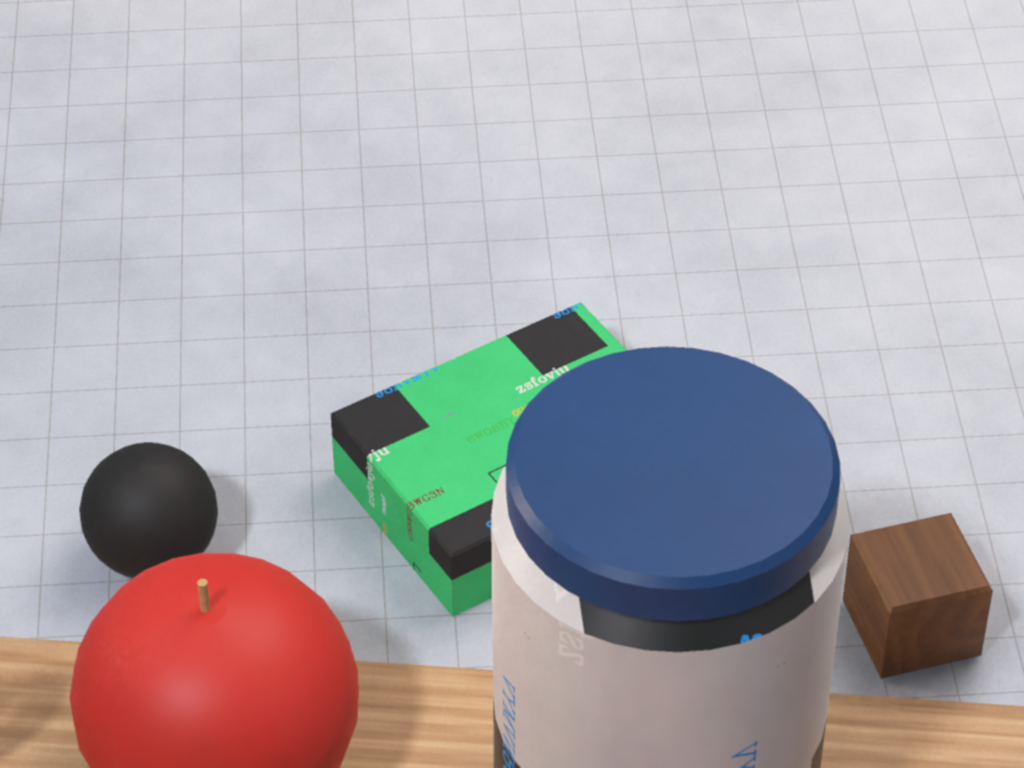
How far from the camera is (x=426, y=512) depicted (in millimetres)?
826

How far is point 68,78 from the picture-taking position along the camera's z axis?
100.8 cm

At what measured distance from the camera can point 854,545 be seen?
2.675 ft

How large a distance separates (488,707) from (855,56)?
0.32m

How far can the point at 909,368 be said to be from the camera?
0.91 metres

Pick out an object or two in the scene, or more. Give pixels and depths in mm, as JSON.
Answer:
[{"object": "ball", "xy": [147, 507], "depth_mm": 817}]

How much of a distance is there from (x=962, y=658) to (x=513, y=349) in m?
0.16

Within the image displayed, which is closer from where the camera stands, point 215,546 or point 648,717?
point 648,717

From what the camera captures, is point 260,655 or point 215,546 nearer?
point 260,655

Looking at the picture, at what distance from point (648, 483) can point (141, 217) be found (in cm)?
33.0

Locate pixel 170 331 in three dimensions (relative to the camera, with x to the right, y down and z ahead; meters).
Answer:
(-0.108, -0.017, 0.918)

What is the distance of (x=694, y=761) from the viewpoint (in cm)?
69.5

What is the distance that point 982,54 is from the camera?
1017 mm

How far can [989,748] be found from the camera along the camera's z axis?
799mm

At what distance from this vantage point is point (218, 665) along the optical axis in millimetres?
733

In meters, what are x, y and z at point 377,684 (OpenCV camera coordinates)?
(-0.038, 0.085, 0.815)

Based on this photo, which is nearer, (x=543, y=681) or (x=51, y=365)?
(x=543, y=681)

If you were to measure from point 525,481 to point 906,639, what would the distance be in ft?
0.58
